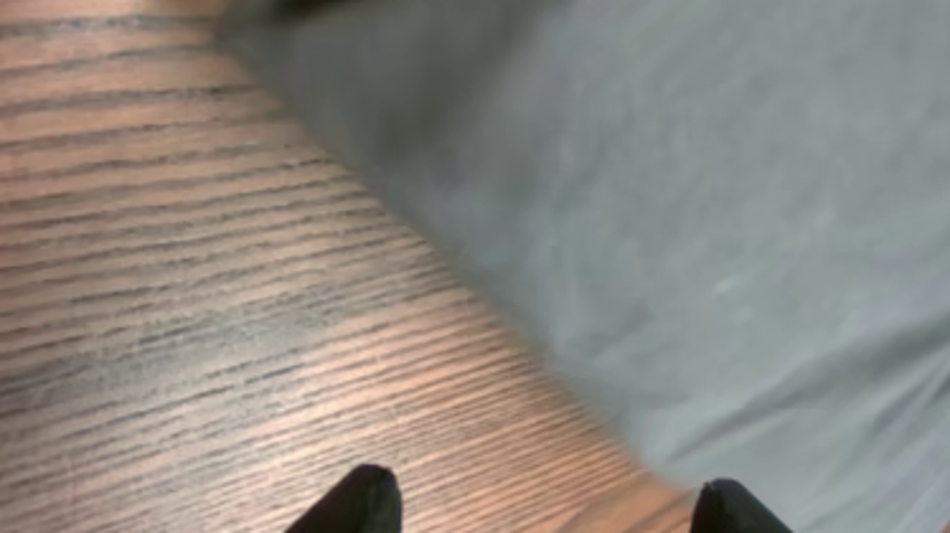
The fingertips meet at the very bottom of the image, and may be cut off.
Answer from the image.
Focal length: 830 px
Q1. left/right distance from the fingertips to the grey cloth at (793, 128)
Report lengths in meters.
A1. 0.065 right

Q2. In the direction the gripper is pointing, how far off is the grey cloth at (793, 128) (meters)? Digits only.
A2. 0.137

